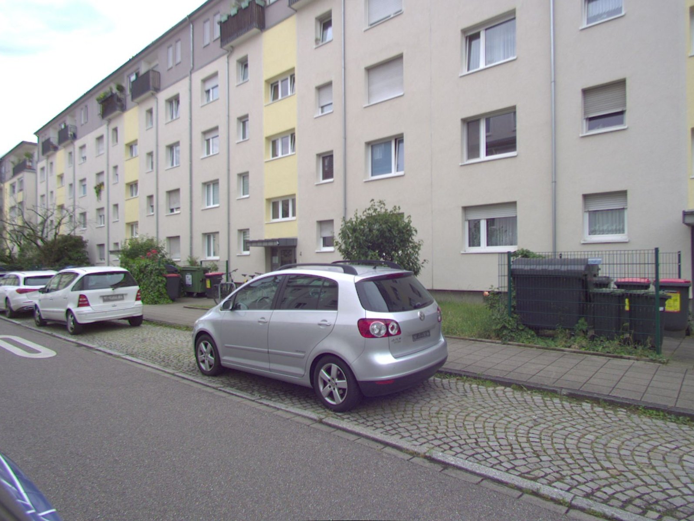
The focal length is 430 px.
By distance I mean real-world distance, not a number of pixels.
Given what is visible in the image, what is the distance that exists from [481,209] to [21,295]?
1460 centimetres

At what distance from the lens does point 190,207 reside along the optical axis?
966 inches

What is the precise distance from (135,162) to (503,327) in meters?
29.0

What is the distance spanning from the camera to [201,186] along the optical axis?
24038 mm

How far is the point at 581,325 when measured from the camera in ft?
22.6

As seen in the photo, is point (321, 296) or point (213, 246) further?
point (213, 246)

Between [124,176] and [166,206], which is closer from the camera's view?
[166,206]

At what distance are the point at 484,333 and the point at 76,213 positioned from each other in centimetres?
3970

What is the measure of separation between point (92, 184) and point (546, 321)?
122 feet

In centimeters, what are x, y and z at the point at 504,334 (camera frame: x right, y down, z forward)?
(277, 127, 758)

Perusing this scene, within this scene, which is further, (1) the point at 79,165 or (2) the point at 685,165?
(1) the point at 79,165

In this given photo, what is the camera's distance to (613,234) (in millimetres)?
10920

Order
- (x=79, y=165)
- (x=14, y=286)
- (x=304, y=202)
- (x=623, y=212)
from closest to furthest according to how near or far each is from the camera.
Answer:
(x=623, y=212), (x=14, y=286), (x=304, y=202), (x=79, y=165)

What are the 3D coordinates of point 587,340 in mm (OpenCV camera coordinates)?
(3764, 1217, 6694)

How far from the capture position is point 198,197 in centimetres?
2409

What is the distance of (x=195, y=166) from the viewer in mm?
24370

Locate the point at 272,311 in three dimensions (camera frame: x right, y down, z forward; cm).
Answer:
(-92, 61, 534)

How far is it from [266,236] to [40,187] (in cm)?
3787

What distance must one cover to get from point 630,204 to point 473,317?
5182mm

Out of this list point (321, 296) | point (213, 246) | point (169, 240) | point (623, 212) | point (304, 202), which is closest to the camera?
point (321, 296)

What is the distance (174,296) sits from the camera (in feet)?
56.0

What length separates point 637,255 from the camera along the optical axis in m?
10.4

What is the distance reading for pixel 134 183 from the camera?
3018cm
